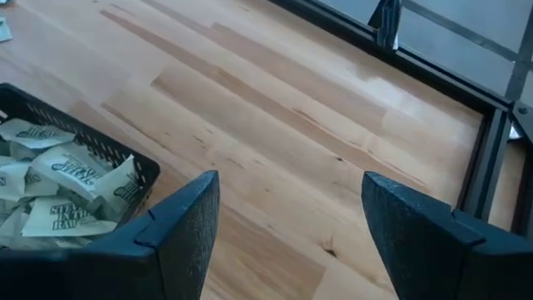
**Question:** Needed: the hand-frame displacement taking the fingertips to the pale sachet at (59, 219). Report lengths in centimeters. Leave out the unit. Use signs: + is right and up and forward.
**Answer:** [-16.1, -8.2, 8.7]

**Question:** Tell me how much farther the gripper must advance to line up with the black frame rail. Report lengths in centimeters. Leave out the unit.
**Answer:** 22.6

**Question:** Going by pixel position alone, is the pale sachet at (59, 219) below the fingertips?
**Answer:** yes

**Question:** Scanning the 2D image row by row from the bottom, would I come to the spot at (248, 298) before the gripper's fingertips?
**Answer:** yes

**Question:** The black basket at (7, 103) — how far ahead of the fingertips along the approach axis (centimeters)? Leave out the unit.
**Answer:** 14.9

